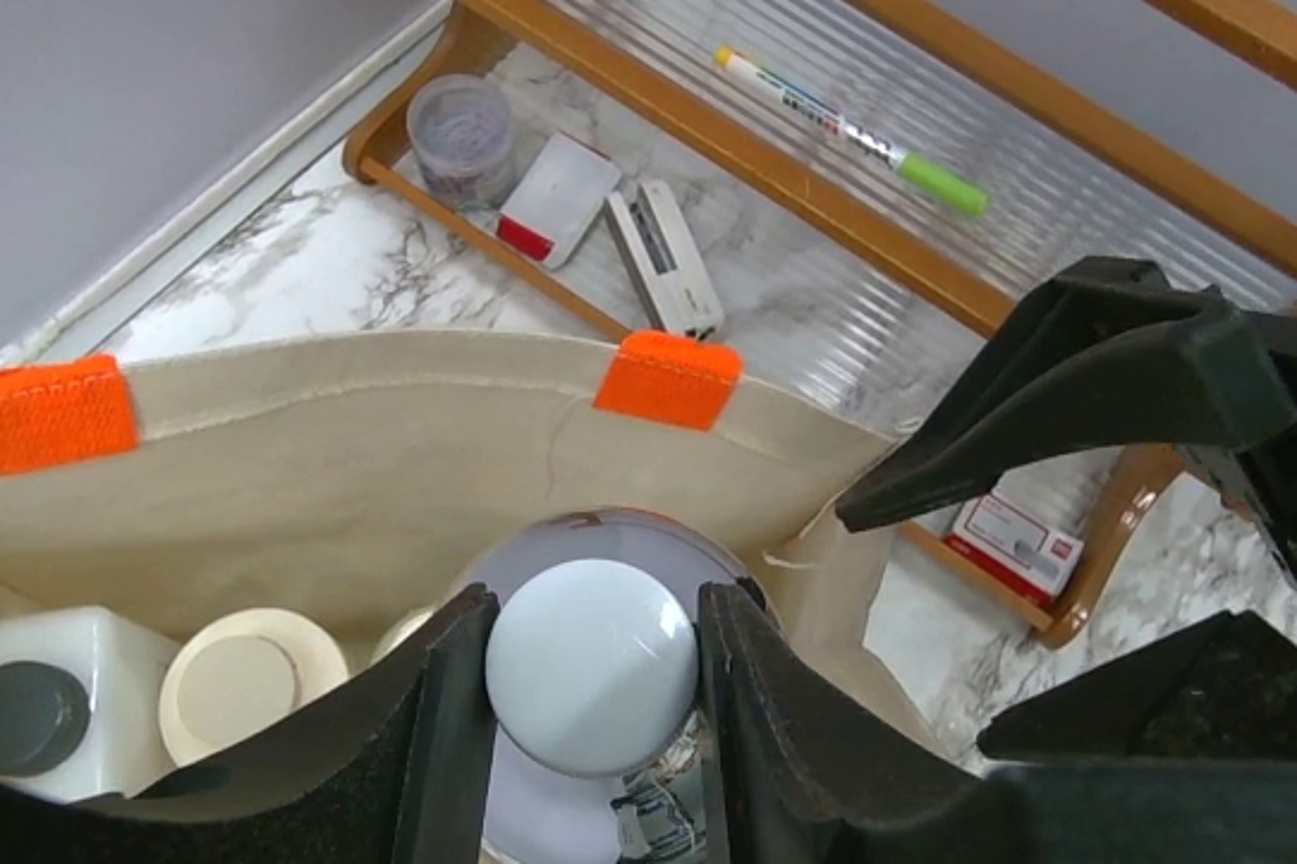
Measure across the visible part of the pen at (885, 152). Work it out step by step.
Actual size ≈ 14.3 cm
Edge pixels: (714, 56), (985, 208)
Size in the image = √((985 - 714)² + (208 - 56)²) = 311 px
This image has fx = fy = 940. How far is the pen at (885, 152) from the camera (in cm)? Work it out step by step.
Depth = focal length × actual size / size in the image = 940 × 14.3 / 311 = 43.2 cm
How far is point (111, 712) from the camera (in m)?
0.31
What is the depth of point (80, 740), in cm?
30.2
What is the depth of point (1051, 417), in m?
0.18
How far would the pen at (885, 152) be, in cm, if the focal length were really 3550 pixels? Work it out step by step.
Depth = focal length × actual size / size in the image = 3550 × 14.3 / 311 = 163.2 cm
